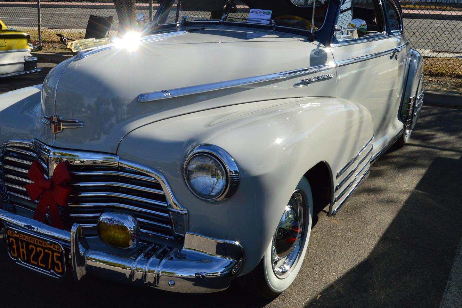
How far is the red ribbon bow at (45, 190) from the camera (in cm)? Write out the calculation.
Edges: (61, 162), (60, 229)
Physical size ≈ 33.3 cm
Size in the image = √((61 - 60)² + (229 - 162)²) = 67 px
Focal length ≈ 460 px
Distance from the camera = focal length · physical size / size in the image = 460 · 33.3 / 67 = 228.6 cm
